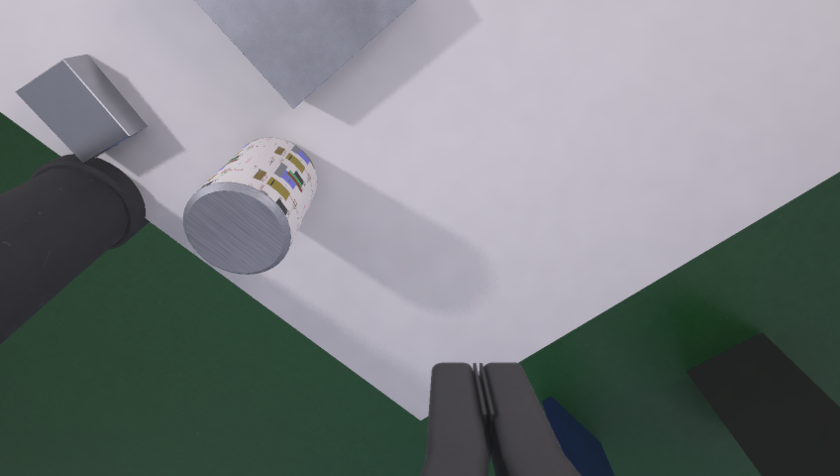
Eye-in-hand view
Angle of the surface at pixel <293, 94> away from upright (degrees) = 90°
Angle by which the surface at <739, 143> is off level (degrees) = 0°
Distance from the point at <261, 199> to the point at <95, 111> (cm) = 17.0 cm
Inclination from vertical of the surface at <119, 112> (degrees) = 0°
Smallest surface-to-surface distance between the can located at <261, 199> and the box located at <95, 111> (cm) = 7.6 cm
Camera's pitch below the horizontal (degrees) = 60°
